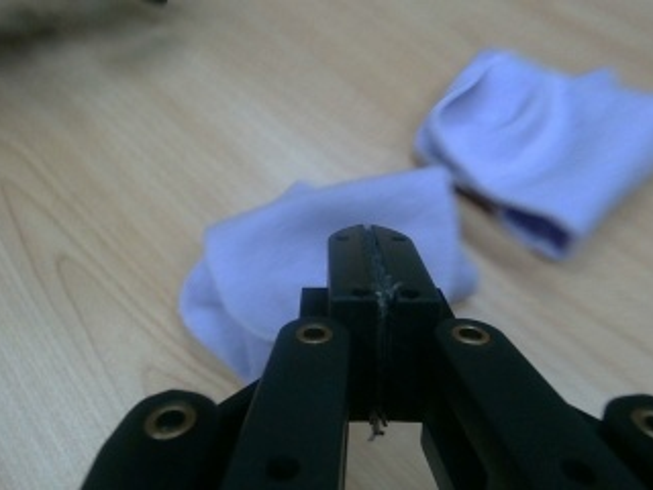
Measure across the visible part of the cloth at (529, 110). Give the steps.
Real size ≈ 8.1 cm
Edge pixels: (471, 62), (627, 191)
Size in pixels = √((627 − 471)² + (191 − 62)²) = 202 px
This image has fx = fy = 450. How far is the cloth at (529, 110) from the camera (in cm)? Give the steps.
Distance = focal length × real size / size in pixels = 450 × 8.1 / 202 = 18.0 cm
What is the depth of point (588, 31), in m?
0.24
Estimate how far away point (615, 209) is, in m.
0.18
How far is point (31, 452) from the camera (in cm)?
13.5
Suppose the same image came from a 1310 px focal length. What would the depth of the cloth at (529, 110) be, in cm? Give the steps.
Distance = focal length × real size / size in pixels = 1310 × 8.1 / 202 = 52.5 cm
